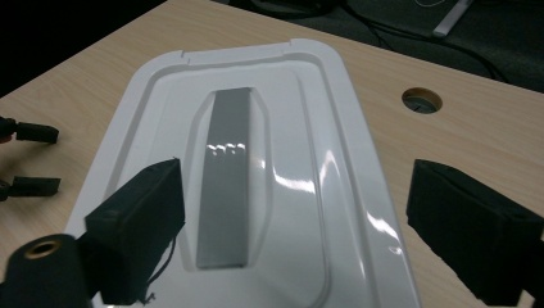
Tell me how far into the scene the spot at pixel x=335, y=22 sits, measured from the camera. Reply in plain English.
From the lens, the spot at pixel x=335, y=22 is about 1647 millimeters away.
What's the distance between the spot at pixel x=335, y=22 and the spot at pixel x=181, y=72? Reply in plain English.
The direct distance between the spot at pixel x=335, y=22 and the spot at pixel x=181, y=72 works out to 1633 millimeters.
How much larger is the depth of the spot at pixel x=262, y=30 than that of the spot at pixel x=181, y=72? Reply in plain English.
The depth of the spot at pixel x=262, y=30 exceeds that of the spot at pixel x=181, y=72 by 244 millimeters.
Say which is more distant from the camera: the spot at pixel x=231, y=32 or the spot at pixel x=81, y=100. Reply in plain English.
Checking the spot at pixel x=231, y=32 against the spot at pixel x=81, y=100, the farther from the camera turns out to be the spot at pixel x=231, y=32.
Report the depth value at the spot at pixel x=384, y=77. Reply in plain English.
The spot at pixel x=384, y=77 lies at roughly 394 millimeters from the camera.
